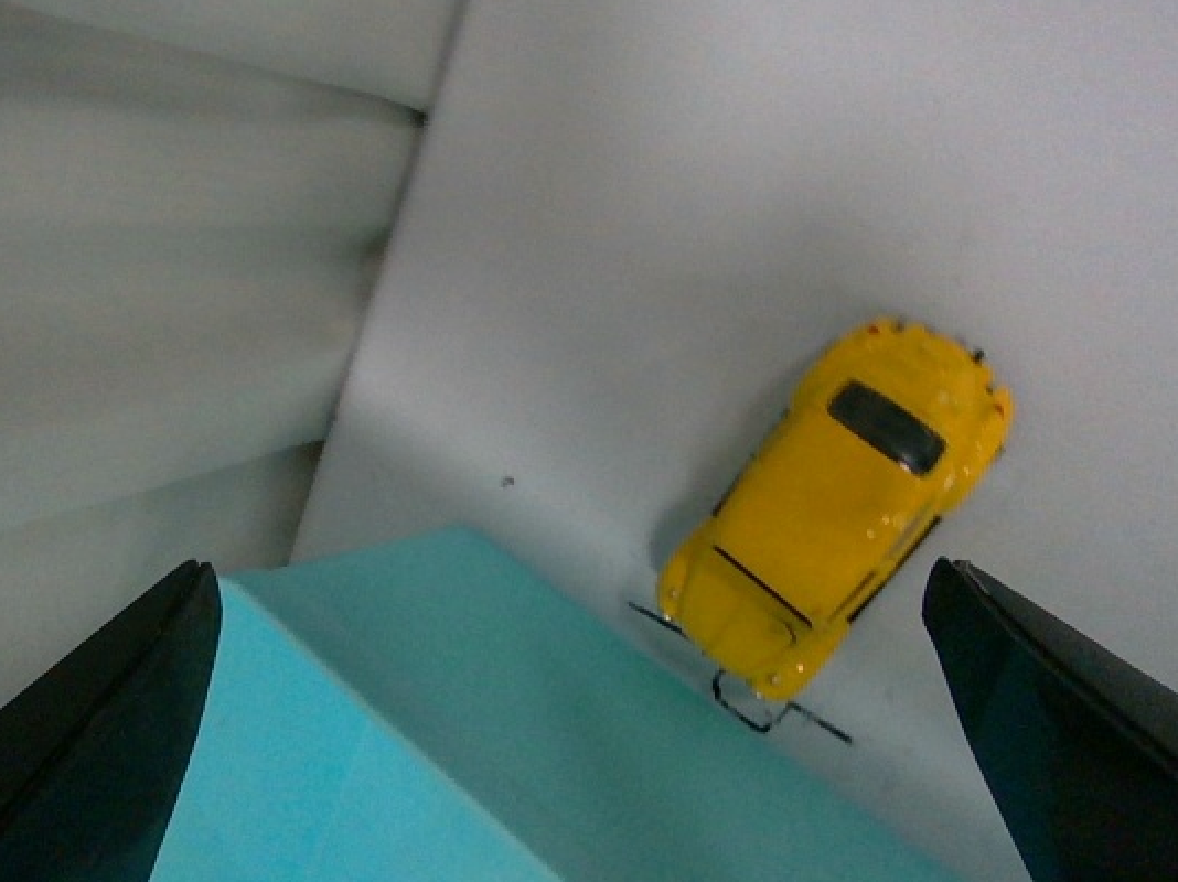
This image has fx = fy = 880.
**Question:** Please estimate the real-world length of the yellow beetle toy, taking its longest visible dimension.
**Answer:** around 102 mm

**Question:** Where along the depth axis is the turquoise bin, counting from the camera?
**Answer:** around 198 mm

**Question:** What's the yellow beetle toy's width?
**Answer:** around 41 mm

